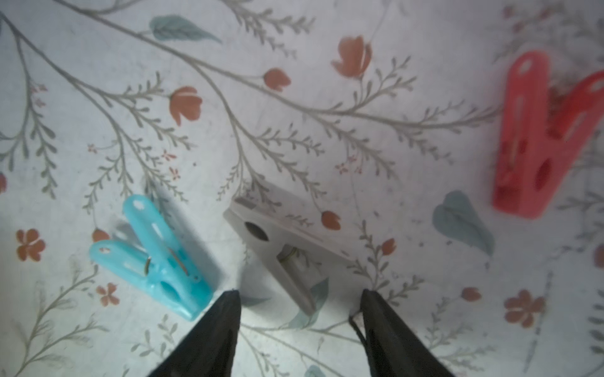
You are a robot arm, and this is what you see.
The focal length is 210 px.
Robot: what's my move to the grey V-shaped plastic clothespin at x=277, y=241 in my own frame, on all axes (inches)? Left 0.4 inches, then up 1.2 inches, then forward 0.2 inches
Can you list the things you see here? I can see a blue clothespin, a white or grey clothespin, a red clothespin, and two dark gripper fingertips over a floral-patterned surface.
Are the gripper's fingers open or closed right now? Open
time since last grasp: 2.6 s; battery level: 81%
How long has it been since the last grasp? It has been 2.6 seconds since the last grasp.
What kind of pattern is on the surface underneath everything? Floral, with vines and leaves
